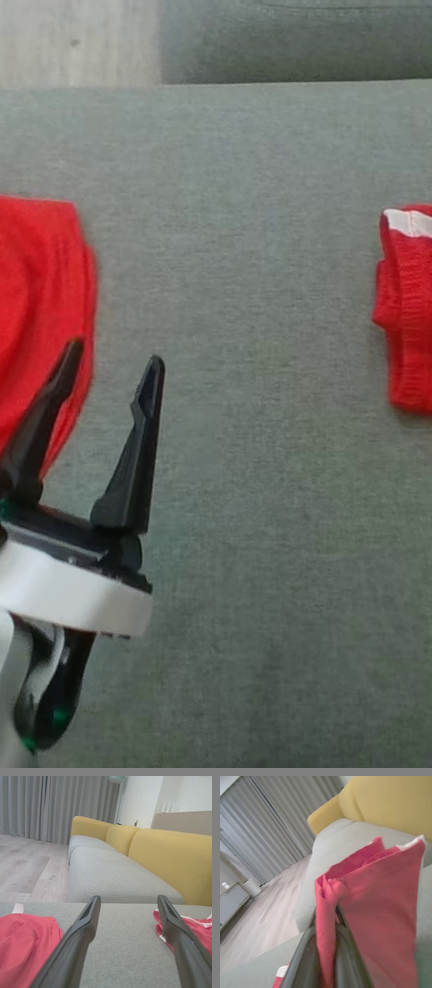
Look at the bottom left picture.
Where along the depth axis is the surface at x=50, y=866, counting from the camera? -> 183.3 centimeters
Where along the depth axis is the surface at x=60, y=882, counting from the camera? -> 142.6 centimeters
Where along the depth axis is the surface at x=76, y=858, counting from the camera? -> 109.0 centimeters
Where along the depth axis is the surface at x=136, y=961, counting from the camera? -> 22.8 centimeters
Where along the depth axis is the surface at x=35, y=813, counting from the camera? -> 318.5 centimeters
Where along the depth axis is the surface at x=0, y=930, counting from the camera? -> 24.2 centimeters
